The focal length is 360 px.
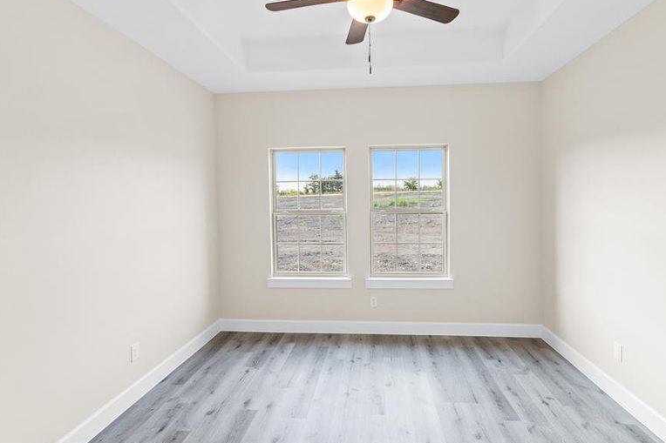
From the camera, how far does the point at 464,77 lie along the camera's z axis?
347 centimetres

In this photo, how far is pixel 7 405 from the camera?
6.07ft

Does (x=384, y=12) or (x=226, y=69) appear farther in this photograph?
(x=226, y=69)

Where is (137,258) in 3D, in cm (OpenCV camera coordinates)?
(-147, 28, 277)

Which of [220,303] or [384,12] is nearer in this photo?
[384,12]

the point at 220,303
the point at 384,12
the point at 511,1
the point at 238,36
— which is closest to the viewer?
the point at 384,12

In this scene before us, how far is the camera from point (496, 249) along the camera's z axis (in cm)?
375

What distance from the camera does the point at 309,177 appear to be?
4.10 m

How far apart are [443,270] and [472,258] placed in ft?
1.09

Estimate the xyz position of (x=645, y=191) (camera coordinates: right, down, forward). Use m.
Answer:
(2.02, -0.20, 2.25)

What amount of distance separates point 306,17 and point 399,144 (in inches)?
61.7

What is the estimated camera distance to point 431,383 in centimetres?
288

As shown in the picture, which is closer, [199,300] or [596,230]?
[596,230]

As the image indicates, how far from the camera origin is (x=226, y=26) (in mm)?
2976

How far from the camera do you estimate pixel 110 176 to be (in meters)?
2.50

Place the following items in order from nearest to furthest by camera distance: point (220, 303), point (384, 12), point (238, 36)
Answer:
point (384, 12) → point (238, 36) → point (220, 303)

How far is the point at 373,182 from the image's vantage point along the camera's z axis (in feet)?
13.0

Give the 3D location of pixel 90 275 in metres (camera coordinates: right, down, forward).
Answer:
(-1.53, 0.34, 2.34)

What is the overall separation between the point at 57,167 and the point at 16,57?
0.58 meters

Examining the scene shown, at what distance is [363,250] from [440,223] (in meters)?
0.90

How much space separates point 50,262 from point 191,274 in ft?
5.01

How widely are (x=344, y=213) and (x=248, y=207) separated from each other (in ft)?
3.57

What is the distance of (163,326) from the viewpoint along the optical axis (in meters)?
3.10
